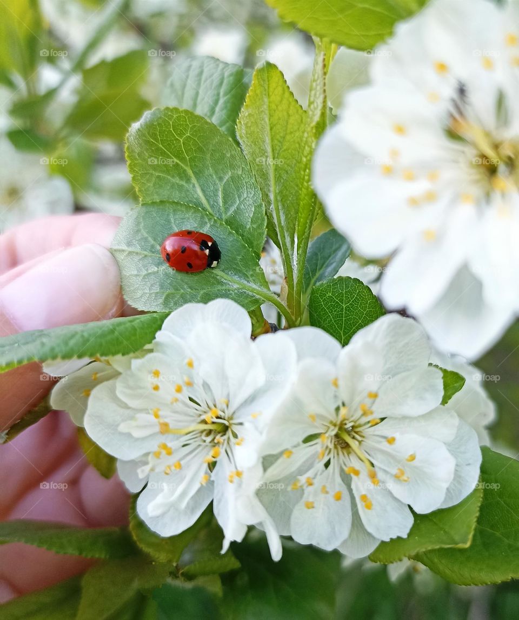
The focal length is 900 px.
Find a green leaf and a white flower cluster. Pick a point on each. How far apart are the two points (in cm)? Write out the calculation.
Green leaf: pixel (279, 159), depth ≈ 10.8 cm
White flower cluster: pixel (278, 430), depth ≈ 9.9 cm
Gap in the image plane ≈ 3.1 cm
Depth gap = 10.8 − 9.9 = 0.9 cm
Distance = √(gap in the image plane² + depth gap²) = √(3.1² + 0.9²) = 3.2 cm
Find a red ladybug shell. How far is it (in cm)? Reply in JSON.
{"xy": [190, 251], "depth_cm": 10.7}
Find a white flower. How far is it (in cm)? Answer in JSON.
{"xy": [194, 418], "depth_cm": 11.1}
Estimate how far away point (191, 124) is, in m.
0.110
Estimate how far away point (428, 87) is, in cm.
8.5
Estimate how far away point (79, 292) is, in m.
0.118
